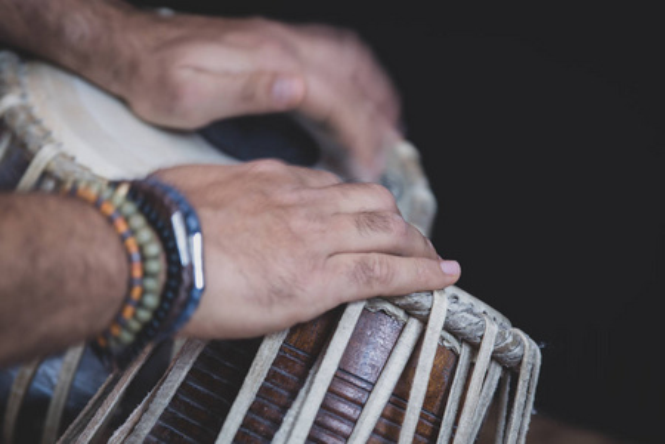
If you measured the beaded bracelet near column 147, row 249 with a tape, what would you get along its longest side?
A: 6 inches
B: 3 inches
Answer:
B: 3 inches
i need the depth for the woven bracelet near column 176, row 259
A: 22 inches
B: 15 inches
Answer:
B: 15 inches
